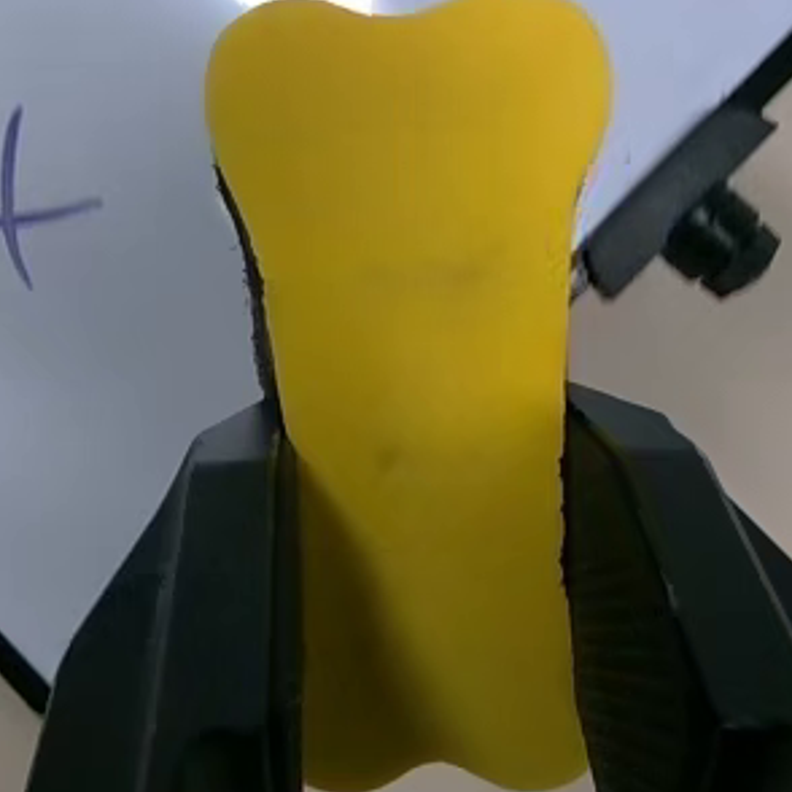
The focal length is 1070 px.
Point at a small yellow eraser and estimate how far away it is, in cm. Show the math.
Position in the image: (402, 160)
Endpoints: (408, 18), (419, 764)
Apparent size = sqrt((419 - 408)**2 + (764 - 18)**2) = 746 px
Physical size ~ 6.4 cm
Depth = focal length * physical size / apparent size = 1070 * 6.4 / 746 = 9.2 cm
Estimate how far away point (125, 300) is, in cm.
16.3
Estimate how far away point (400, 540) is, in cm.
9.0
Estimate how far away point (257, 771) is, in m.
0.062
